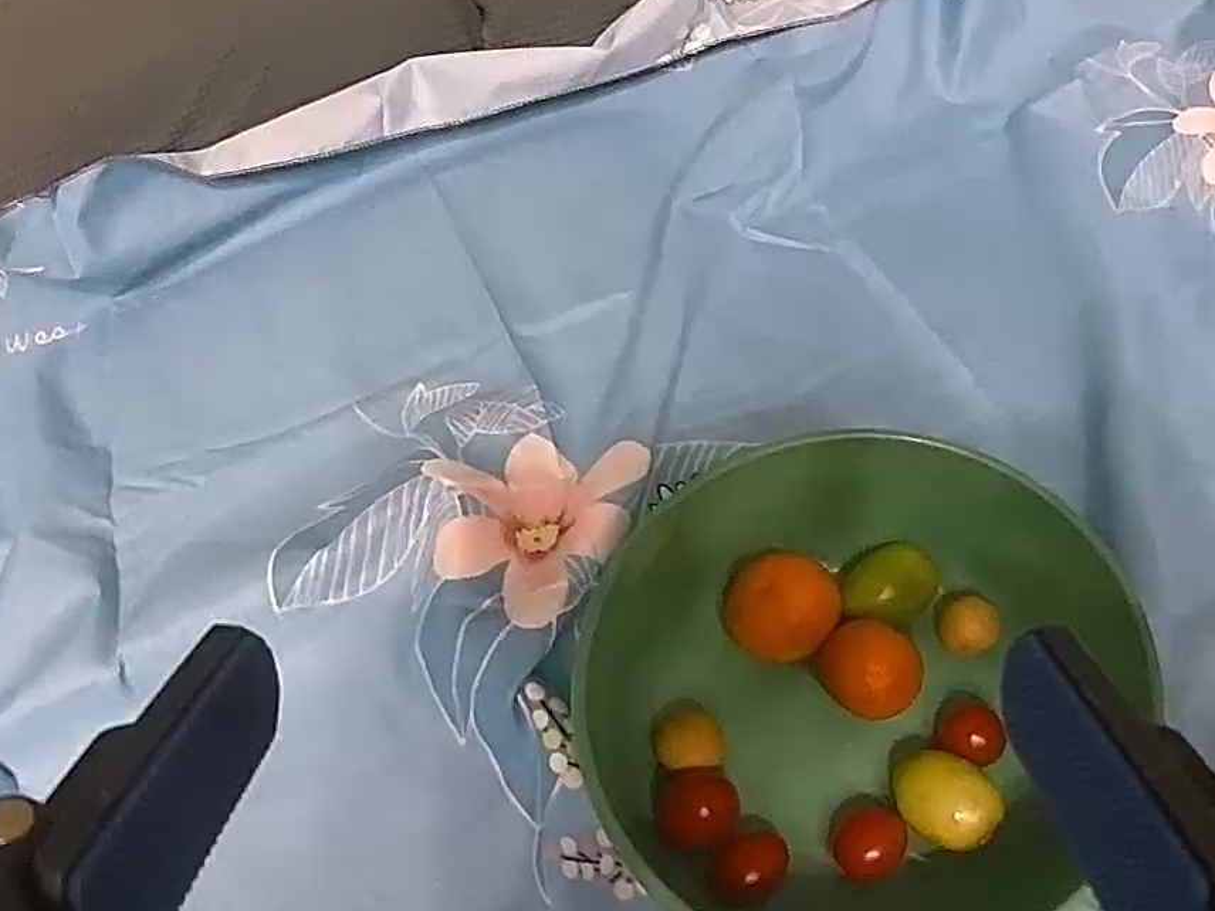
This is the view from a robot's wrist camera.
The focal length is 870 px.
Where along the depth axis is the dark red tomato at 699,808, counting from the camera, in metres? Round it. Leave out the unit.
0.29

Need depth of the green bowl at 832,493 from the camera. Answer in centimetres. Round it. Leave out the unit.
34

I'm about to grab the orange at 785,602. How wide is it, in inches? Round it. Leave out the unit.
2

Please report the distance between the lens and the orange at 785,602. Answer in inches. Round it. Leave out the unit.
13

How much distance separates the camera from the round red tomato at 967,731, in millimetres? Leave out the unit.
302

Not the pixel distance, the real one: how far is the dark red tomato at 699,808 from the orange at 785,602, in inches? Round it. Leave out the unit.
3

